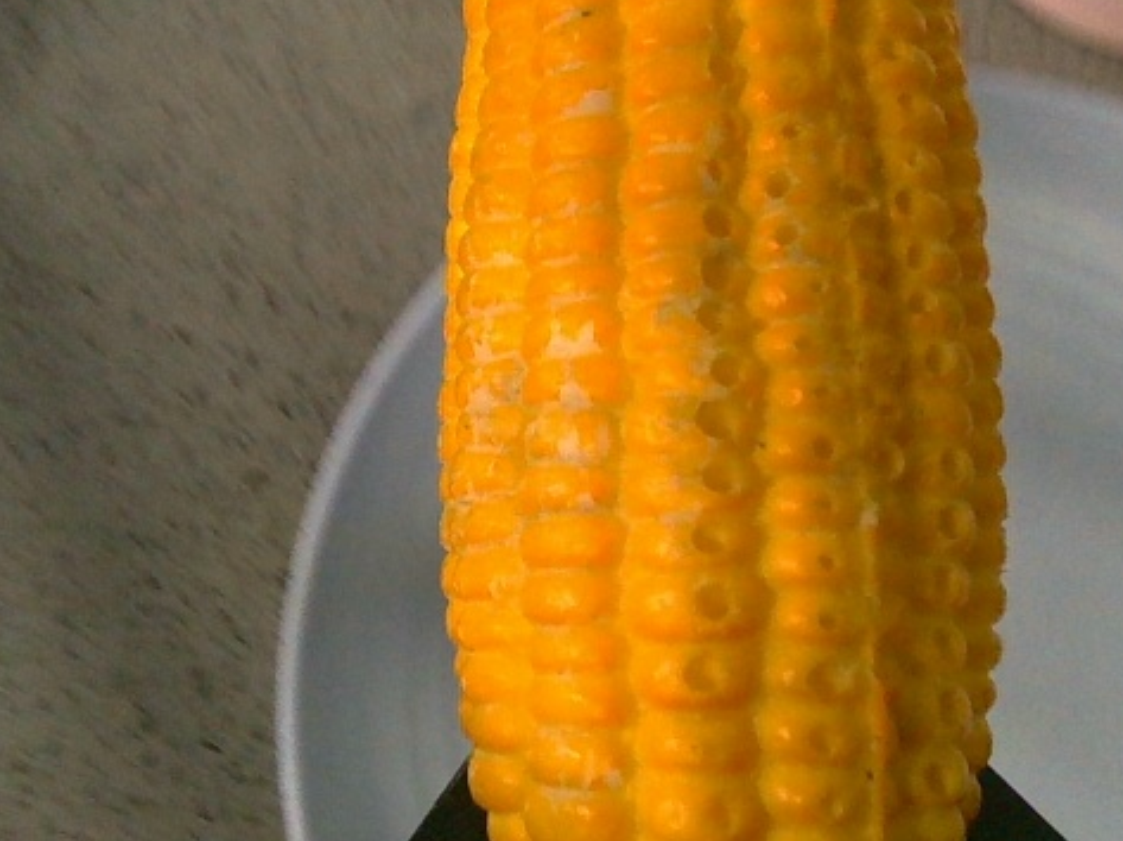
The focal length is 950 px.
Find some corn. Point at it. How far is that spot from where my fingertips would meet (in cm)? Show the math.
Where the fingertips would meet: at (701, 686), depth ≈ 10.0 cm
Corn: at (725, 500), depth ≈ 6.4 cm
Forward = object depth - fingertip depth = 6.4 - 10.0 = -3.6 cm
Right of the fingertips ≈ -0.1 cm
Down from the fingertips ≈ -2.1 cm
Distance = √(forward² + right² + down²) = √((-3.6)² + (-0.1)² + (-2.1)²) = 4.2 cm
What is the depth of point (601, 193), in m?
0.07
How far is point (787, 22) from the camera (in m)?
0.07
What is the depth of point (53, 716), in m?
0.18
